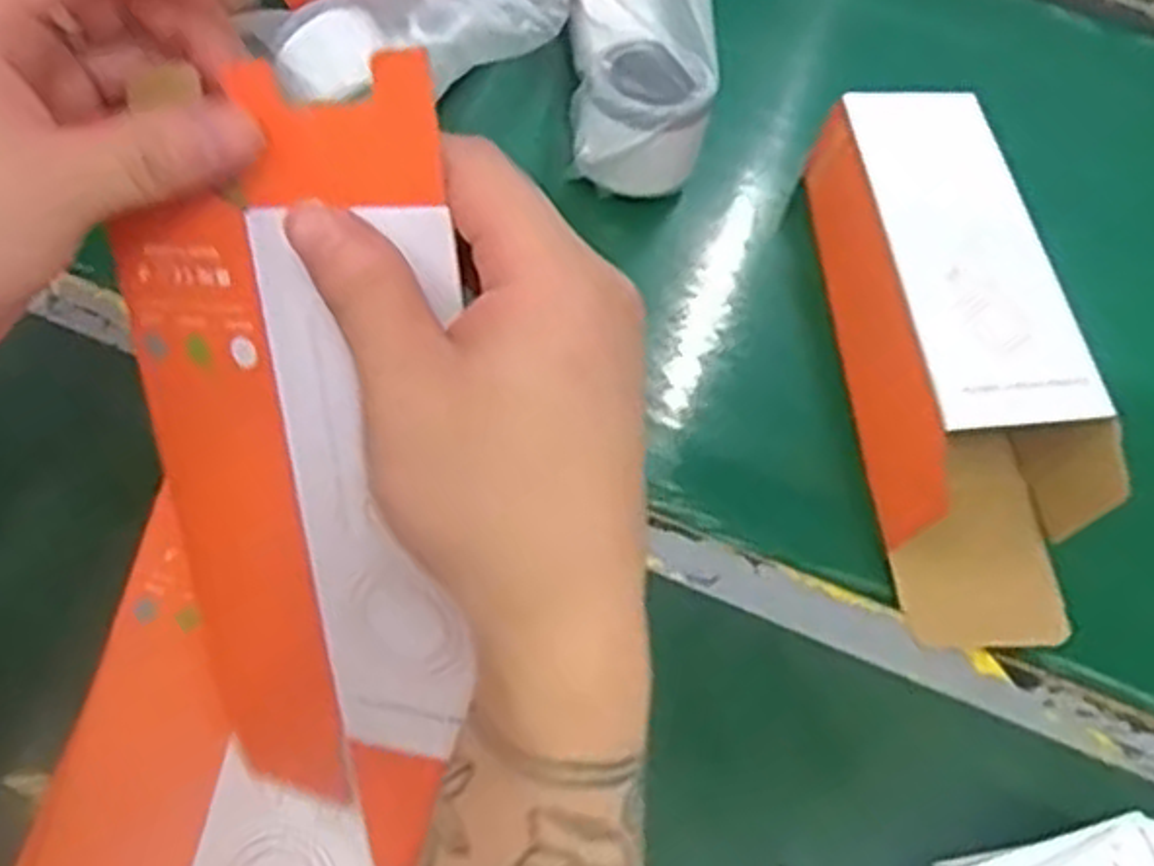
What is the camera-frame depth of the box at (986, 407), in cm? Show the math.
Edges: (909, 93), (1033, 651)
Physical size across the view ≈ 24.2 cm
Size in pixels = √((1033 − 909)² + (651 − 93)²) = 572 px
Focal length ≈ 1160 px
Depth = focal length × physical size / size in pixels = 1160 × 24.2 / 572 = 49.1 cm
